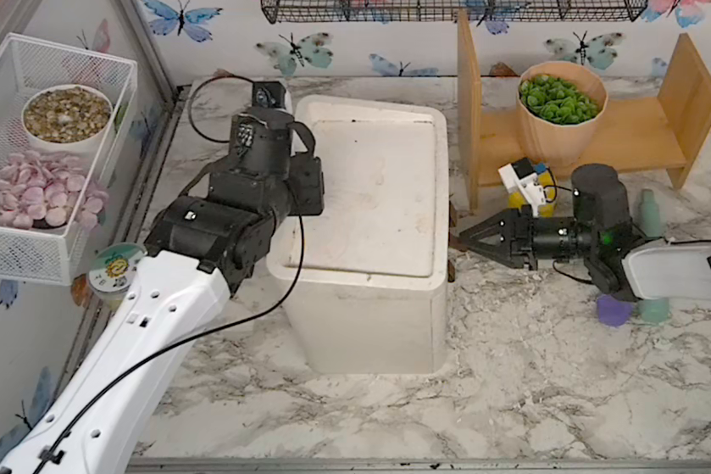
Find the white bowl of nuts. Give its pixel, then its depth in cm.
(62, 117), 73.6 cm
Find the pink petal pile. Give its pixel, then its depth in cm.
(30, 187), 63.6 cm
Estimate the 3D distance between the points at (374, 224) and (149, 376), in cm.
34.8
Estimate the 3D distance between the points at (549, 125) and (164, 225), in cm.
56.3
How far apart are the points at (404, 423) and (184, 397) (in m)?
0.303
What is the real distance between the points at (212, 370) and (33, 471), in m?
0.509
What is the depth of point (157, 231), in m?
0.517
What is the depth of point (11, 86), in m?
0.803
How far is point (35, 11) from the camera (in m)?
0.822
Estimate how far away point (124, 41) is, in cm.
110.6
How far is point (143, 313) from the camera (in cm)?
46.9
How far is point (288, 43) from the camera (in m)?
1.208
